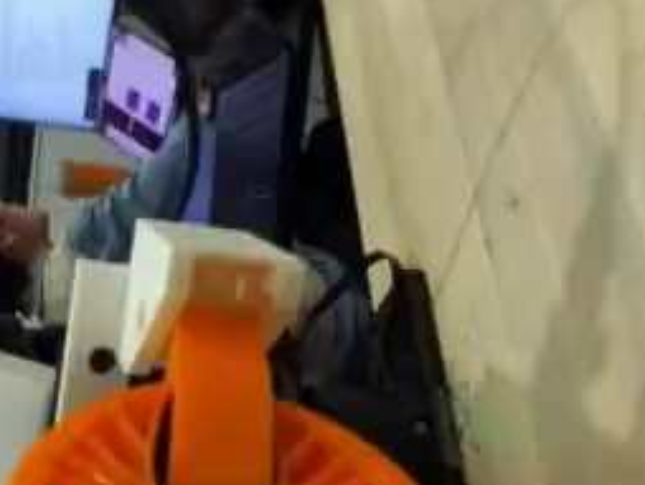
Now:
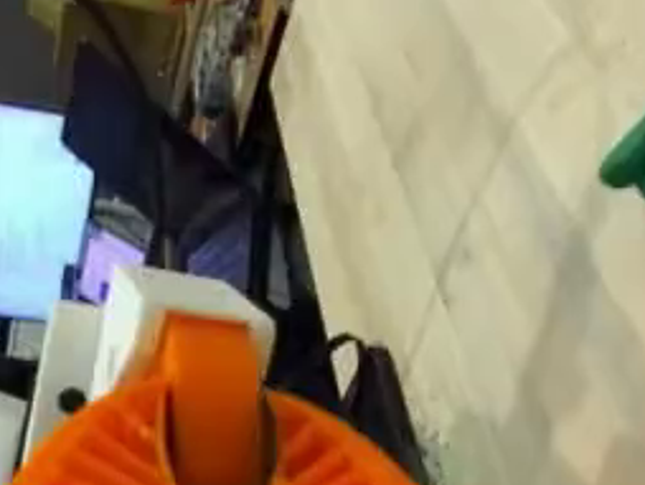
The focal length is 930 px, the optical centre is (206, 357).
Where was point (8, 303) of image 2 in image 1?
[33, 108]
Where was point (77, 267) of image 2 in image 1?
[103, 72]
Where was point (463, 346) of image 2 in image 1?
[501, 300]
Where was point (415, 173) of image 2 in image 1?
[465, 86]
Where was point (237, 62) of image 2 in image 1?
out of view
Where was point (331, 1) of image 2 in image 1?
out of view
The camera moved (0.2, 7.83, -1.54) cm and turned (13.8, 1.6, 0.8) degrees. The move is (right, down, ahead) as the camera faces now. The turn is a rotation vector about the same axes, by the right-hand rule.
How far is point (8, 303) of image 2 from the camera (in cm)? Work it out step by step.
In image 1: (33, 108)
Lens distortion: small
With the camera's turn undone = (33, 108) rotated by (-13.8, -1.6, -0.8) degrees = (10, 340)
Parallax in y = 340 − 303 = 37 px
Pixels from centre = 340 − 357 = -17 px
Depth = (focal length × move down − pixels from centre × move ahead) / parallax = (930 × 7.83 − (-17) × (-1.54)) / 37 = (7281.9 − 26.18) / 37 = 7255.72 / 37 = 196.1 cm
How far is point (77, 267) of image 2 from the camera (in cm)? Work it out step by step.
In image 1: (103, 72)
Lens distortion: small
With the camera's turn undone = (103, 72) rotated by (-13.8, -1.6, -0.8) degrees = (79, 305)
Parallax in y = 305 − 267 = 38 px
Pixels from centre = 305 − 357 = -52 px
Depth = (focal length × move down − pixels from centre × move ahead) / parallax = (930 × 7.83 − (-52) × (-1.54)) / 38 = (7281.9 − 80.08) / 38 = 7201.82 / 38 = 189.5 cm
